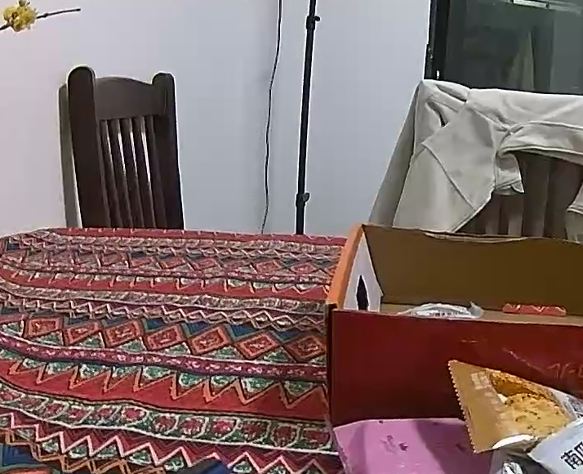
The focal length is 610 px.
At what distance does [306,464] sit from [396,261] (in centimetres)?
26.6

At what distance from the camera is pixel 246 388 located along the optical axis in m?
0.374

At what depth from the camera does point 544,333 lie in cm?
28.8

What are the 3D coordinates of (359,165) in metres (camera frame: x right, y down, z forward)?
(0.217, -0.233, 1.976)

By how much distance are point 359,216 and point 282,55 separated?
1.902ft

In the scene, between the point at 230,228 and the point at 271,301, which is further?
the point at 230,228

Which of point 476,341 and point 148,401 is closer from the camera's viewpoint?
point 476,341

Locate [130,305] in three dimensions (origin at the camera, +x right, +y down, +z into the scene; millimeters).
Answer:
(-144, 56, 527)

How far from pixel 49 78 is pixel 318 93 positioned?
117.4 centimetres

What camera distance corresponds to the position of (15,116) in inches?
30.70

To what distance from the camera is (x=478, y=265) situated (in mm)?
513

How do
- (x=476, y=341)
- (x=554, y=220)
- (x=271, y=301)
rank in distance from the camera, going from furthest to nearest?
1. (x=554, y=220)
2. (x=271, y=301)
3. (x=476, y=341)

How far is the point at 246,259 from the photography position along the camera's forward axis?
0.679 m

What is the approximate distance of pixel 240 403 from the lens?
355 mm

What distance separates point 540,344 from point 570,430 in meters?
0.059

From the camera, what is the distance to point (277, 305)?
0.528m

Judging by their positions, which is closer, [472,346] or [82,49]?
[472,346]

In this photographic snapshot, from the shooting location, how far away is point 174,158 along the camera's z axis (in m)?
1.268

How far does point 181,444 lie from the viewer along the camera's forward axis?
1.012 ft

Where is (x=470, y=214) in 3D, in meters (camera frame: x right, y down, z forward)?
(0.371, -0.050, 1.237)

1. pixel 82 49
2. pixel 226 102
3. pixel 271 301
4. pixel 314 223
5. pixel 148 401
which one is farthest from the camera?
pixel 314 223

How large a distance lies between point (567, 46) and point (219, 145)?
1304 mm

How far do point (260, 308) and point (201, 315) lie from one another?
5.3 cm
